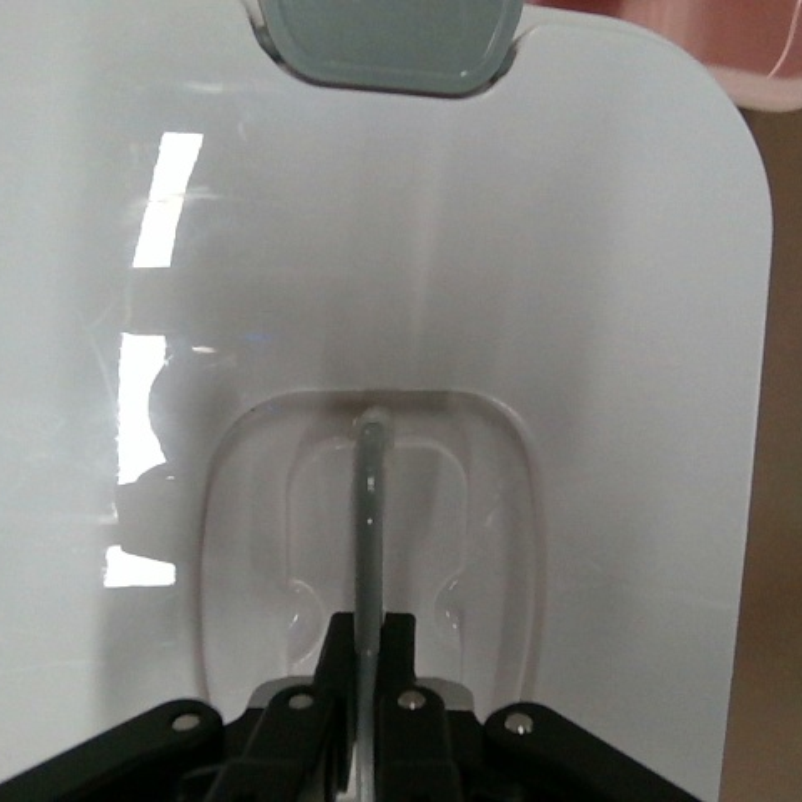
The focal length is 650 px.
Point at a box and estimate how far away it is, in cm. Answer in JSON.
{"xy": [772, 50], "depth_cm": 34.4}
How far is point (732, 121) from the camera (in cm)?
17.6
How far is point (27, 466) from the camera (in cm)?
16.6
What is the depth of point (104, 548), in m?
0.175
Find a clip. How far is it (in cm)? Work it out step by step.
Location: (388, 44)
Edge pixels: (264, 49), (512, 49)
Size in pixels = 512 - 264 = 248 px
Physical size ≈ 6.3 cm
Depth = focal length * physical size / size in pixels = 650 * 6.3 / 248 = 16.5 cm
